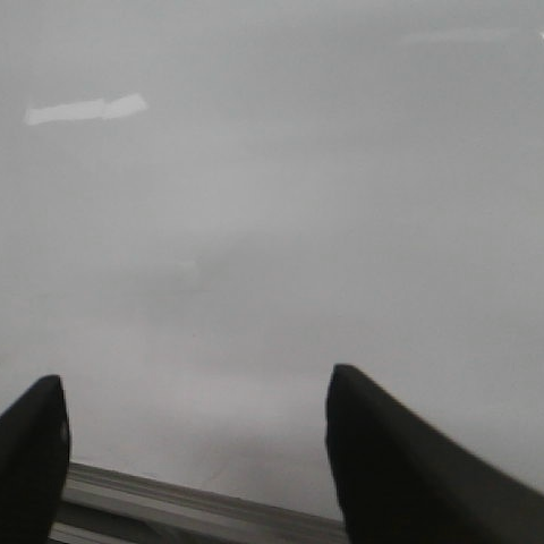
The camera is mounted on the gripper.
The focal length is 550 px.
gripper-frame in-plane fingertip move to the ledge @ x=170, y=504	Left: 1.1 cm, down: 10.9 cm.
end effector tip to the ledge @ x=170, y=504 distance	13.9 cm.
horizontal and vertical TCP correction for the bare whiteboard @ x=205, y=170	Right: 0.4 cm, up: 3.1 cm.
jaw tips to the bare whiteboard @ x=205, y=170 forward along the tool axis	9.9 cm.
